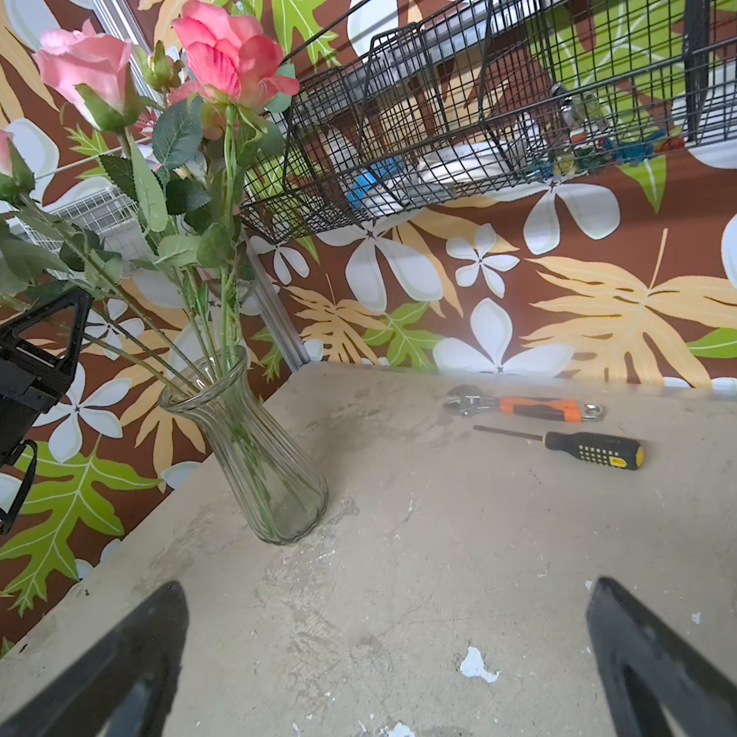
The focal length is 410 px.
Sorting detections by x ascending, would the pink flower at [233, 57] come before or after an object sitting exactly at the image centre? before
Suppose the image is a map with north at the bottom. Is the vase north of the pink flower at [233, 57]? yes
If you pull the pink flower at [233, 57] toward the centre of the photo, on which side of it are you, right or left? right
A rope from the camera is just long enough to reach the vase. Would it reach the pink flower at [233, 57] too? yes
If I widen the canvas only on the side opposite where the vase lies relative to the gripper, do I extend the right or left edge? right
